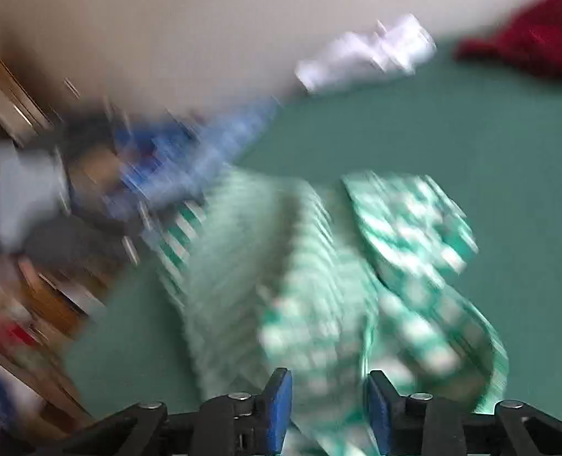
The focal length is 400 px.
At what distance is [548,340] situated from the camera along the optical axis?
0.204m

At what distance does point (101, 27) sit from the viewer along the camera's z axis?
1.228 m

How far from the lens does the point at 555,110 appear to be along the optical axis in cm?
34.9

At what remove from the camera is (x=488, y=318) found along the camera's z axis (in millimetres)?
244

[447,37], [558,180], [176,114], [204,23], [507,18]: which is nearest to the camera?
[558,180]

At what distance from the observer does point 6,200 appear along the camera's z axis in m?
0.260

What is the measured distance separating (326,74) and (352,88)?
56 millimetres

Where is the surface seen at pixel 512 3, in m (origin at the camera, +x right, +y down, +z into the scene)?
(0.355, -0.376, 0.514)

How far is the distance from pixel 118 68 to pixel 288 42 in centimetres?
81.3

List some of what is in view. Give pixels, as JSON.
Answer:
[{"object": "blurred striped garment", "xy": [326, 293]}]

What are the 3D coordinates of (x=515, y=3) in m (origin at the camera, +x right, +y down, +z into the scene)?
(0.358, -0.376, 0.510)

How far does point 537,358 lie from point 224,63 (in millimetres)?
1050

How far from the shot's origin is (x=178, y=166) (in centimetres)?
103.4

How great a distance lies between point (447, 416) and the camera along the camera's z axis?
0.250 ft

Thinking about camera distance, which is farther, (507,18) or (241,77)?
(241,77)

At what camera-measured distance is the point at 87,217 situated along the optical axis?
278mm

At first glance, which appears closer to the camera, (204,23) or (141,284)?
(141,284)

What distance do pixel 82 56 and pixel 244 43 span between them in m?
0.920
